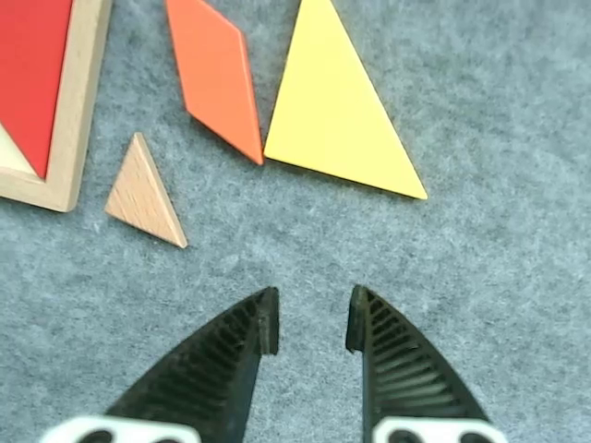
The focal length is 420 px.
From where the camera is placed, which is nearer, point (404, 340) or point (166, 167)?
point (404, 340)

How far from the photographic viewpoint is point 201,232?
0.574 feet

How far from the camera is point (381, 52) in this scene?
0.526ft

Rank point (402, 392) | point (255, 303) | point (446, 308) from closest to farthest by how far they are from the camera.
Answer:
point (402, 392) → point (255, 303) → point (446, 308)

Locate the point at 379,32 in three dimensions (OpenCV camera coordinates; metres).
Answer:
(0.028, -0.072, 0.158)

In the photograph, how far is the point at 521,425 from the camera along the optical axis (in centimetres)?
20.1

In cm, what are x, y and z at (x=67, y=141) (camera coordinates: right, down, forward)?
(-8.8, -3.0, 15.5)

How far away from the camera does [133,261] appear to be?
0.178 meters

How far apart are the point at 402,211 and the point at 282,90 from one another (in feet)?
0.227

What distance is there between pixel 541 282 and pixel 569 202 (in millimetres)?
36

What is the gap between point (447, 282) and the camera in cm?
18.1

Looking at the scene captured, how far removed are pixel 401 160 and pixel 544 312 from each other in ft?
0.310

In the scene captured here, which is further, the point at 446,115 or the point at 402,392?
the point at 446,115

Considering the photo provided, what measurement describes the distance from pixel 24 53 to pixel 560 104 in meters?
0.202

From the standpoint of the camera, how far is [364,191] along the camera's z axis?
0.172 m

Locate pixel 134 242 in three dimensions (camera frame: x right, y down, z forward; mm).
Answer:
(-72, 8, 176)

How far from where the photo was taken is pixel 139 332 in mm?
186

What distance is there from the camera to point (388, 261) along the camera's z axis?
17.9 cm

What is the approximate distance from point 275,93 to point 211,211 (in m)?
0.055

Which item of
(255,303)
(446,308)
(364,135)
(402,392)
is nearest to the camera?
(402,392)

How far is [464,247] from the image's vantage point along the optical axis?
17.7 cm

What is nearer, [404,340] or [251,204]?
[404,340]

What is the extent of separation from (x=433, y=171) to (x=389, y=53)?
1.96 inches
